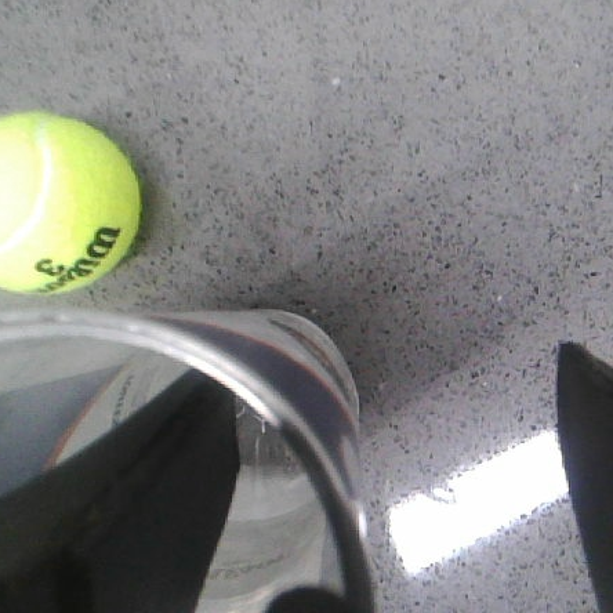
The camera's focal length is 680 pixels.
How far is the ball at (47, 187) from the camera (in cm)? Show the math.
Physical size ≈ 6.6 cm
Edge pixels: (47, 112), (47, 293)
Size in pixels = 293 - 112 = 181 px
Depth = focal length · physical size / size in pixels = 680 · 6.6 / 181 = 24.8 cm
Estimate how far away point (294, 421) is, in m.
0.12
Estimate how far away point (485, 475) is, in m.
0.28
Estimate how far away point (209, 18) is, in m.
0.31
